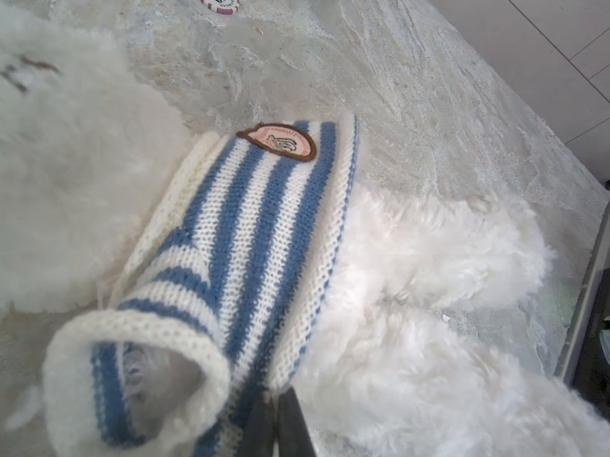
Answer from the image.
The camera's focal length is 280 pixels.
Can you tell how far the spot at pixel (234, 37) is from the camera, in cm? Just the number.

27.1

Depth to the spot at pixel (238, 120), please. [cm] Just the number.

23.3

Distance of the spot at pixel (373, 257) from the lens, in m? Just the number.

0.131

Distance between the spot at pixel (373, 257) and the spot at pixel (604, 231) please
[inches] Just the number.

17.2

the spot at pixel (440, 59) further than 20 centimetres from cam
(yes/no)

Yes

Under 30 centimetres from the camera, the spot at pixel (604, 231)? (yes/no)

No

